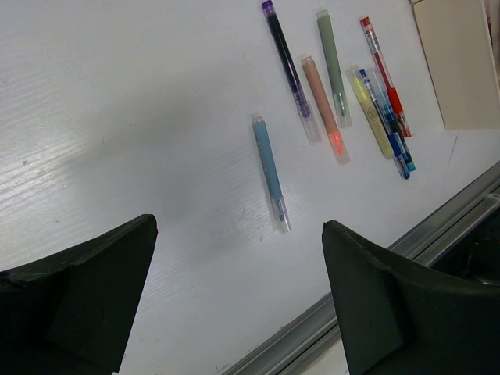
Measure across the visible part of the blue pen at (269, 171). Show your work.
True size ≈ 12.1 cm
Edges: (257, 116), (284, 232)
Apparent size = √((284 − 257)² + (232 − 116)²) = 119 px
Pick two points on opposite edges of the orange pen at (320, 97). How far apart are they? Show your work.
True size ≈ 11.9 cm
Edges: (306, 58), (344, 163)
Apparent size = √((344 − 306)² + (163 − 58)²) = 112 px
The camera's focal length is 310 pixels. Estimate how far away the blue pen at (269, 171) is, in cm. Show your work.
Depth = focal length × true size ÷ apparent size = 310 × 12.1 ÷ 119 = 31.5 cm
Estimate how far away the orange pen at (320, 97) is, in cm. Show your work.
Depth = focal length × true size ÷ apparent size = 310 × 11.9 ÷ 112 = 32.9 cm
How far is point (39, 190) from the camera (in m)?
0.224
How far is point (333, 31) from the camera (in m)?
0.315
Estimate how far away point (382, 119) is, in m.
0.354
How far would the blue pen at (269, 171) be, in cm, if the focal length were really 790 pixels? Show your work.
Depth = focal length × true size ÷ apparent size = 790 × 12.1 ÷ 119 = 80.3 cm
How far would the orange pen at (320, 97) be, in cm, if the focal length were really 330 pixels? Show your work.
Depth = focal length × true size ÷ apparent size = 330 × 11.9 ÷ 112 = 35.1 cm
